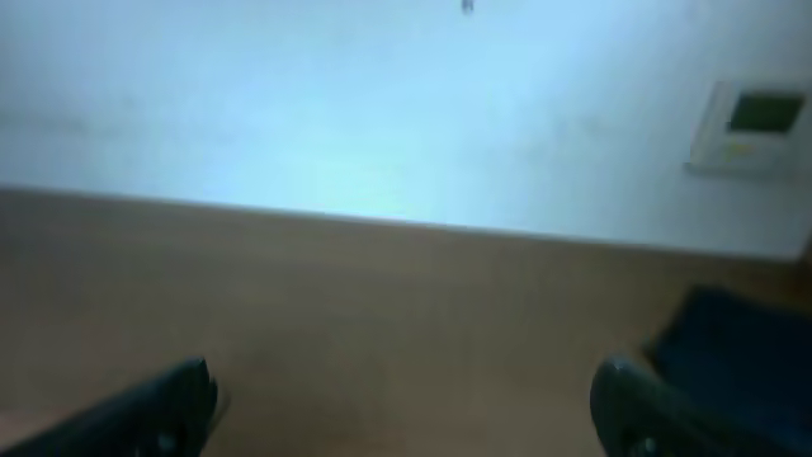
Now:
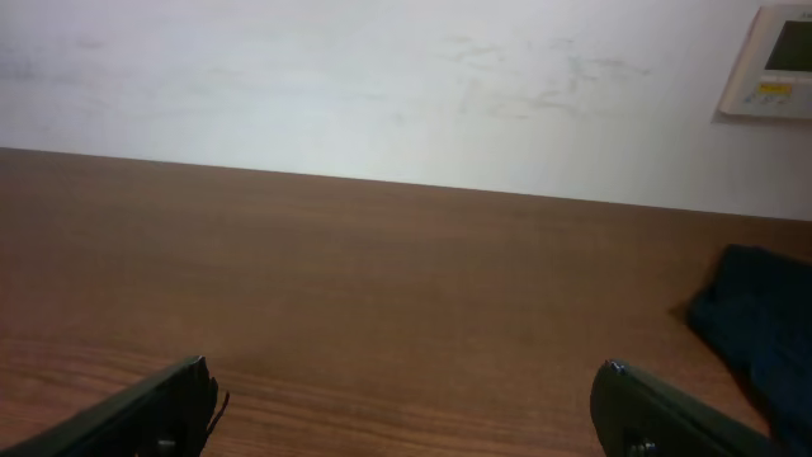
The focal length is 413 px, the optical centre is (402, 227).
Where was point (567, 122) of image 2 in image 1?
[554, 172]
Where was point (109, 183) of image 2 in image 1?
[144, 223]
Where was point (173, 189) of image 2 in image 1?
[201, 230]
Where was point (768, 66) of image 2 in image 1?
[729, 130]
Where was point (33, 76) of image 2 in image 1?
[77, 126]
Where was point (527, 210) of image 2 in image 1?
[517, 250]
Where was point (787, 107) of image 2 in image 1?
[746, 164]
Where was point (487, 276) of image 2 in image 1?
[479, 317]
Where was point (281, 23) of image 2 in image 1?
[298, 85]
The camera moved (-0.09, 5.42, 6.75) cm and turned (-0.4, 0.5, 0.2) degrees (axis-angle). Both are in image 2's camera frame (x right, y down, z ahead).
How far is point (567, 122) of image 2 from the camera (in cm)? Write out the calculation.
In image 1: (554, 172)
Lens distortion: small
Corrected for the turn = (554, 172) rotated by (0.4, -0.5, -0.2) degrees = (550, 169)
Shift in y = 169 − 122 = 47 px
Pixels from centre = 169 − 227 = -58 px
Depth = (focal length × move down − pixels from centre × move ahead) ÷ shift = (413 × 5.42 − (-58) × 6.75) ÷ 47 = (2238.46 − (-391.5)) ÷ 47 = 2629.96 ÷ 47 = 56.0 cm
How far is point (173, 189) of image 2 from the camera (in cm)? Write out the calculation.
In image 1: (201, 230)
Lens distortion: small
Corrected for the turn = (201, 230) rotated by (0.4, -0.5, -0.2) degrees = (197, 228)
Shift in y = 228 − 189 = 39 px
Pixels from centre = 228 − 227 = 1 px
Depth = (focal length × move down − pixels from centre × move ahead) ÷ shift = (413 × 5.42 − 1 × 6.75) ÷ 39 = (2238.46 − 6.75) ÷ 39 = 2231.71 ÷ 39 = 57.2 cm
